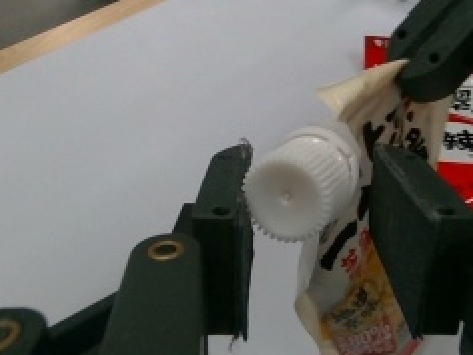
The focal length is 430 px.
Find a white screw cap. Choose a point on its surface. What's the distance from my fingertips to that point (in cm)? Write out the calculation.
Where the fingertips would meet: pixel (304, 184), depth ~ 11.4 cm
White screw cap: pixel (300, 182), depth ~ 8.2 cm
Ahead = object depth - fingertip depth = 8.2 - 11.4 = -3.2 cm
Right of the fingertips ~ -0.4 cm
Down from the fingertips ~ -0.2 cm
Straight-line distance = sqrt(ahead**2 + right**2 + down**2) = sqrt((-3.2)**2 + (-0.4)**2 + (-0.2)**2) = 3.2 cm
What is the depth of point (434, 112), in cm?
14.4
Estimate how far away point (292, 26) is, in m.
0.445
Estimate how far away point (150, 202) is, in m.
0.280
